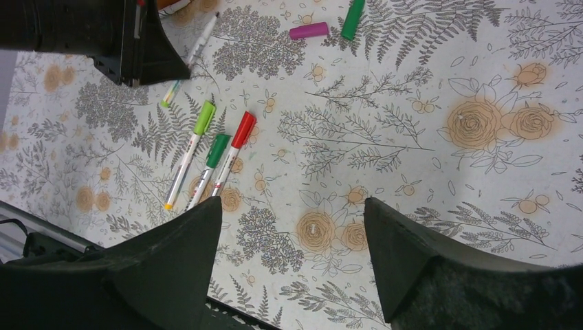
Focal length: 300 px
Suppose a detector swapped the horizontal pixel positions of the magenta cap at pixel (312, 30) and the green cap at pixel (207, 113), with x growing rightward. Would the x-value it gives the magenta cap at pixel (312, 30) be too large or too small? too small
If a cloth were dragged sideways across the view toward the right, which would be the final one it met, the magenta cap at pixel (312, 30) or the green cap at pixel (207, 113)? the magenta cap
